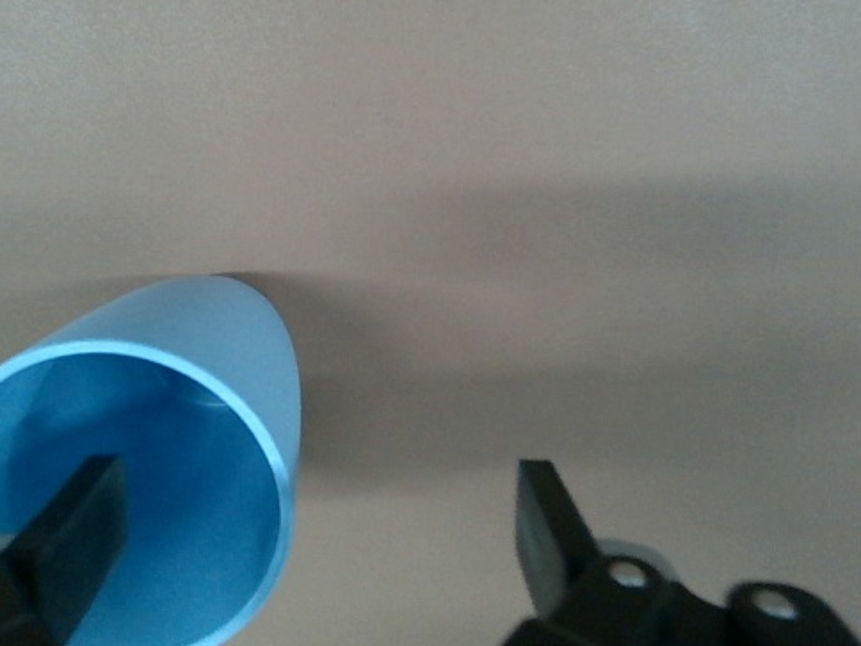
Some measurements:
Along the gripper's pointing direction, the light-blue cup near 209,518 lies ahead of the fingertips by 0.035 m.
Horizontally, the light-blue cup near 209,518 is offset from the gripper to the left.
